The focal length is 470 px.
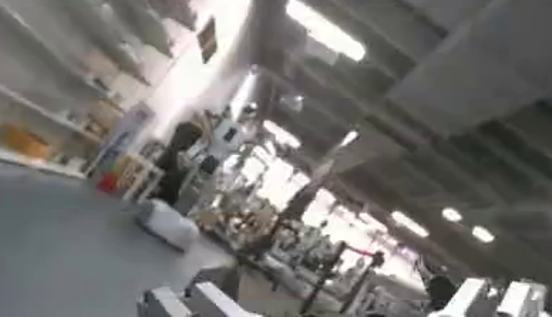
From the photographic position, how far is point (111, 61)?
4165 mm

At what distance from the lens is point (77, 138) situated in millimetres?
4224

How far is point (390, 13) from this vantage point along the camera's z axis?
19.651ft

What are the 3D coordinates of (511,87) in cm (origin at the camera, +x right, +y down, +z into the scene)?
(239.1, -72.2, 459.8)

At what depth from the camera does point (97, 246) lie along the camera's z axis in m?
3.010

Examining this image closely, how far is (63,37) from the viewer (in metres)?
3.229

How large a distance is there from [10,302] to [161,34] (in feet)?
9.763

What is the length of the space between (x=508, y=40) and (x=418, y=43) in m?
1.908

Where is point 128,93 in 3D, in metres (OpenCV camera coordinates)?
(-1.480, -0.662, 4.900)

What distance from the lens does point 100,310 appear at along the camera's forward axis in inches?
78.17

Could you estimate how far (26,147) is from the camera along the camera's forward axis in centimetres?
349.9

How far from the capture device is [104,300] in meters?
2.127

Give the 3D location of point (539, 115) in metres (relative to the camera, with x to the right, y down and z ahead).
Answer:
(3.336, -0.539, 5.688)

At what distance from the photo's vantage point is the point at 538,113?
5.699m
